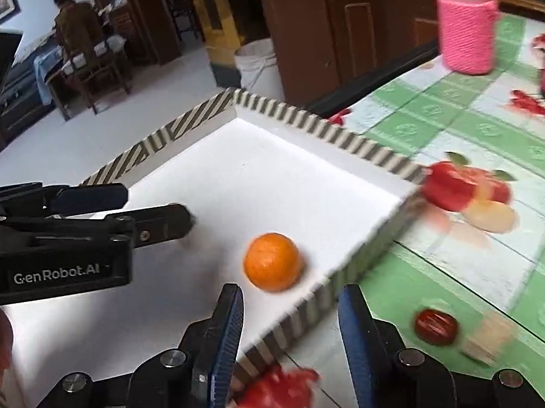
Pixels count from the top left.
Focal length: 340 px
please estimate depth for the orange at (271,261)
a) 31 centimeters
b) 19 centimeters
b

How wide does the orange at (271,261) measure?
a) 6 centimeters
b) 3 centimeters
b

